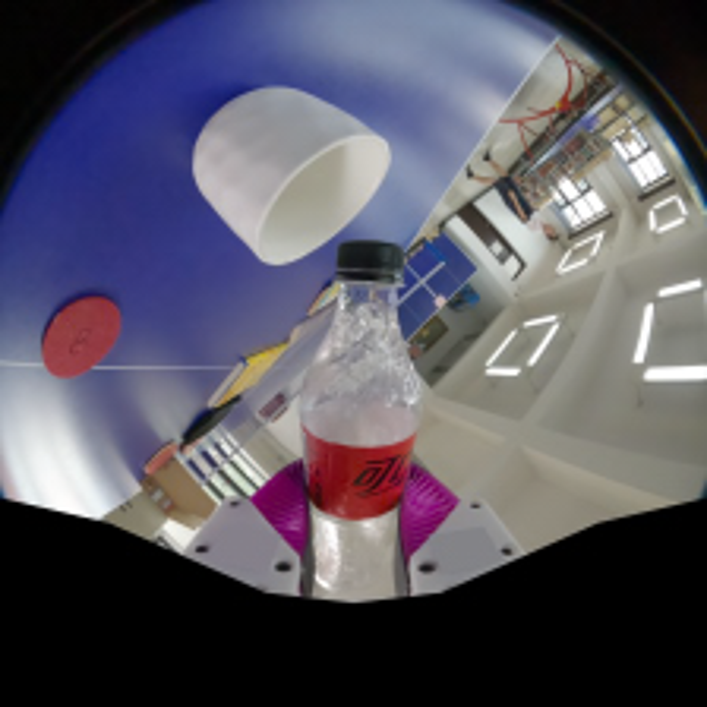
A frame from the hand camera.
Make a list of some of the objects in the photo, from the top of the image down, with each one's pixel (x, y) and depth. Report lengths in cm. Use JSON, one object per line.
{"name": "white cup", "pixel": [285, 172], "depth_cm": 9.6}
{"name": "yellow object", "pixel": [257, 364], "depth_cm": 74.7}
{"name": "red round coaster", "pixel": [159, 459], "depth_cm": 61.8}

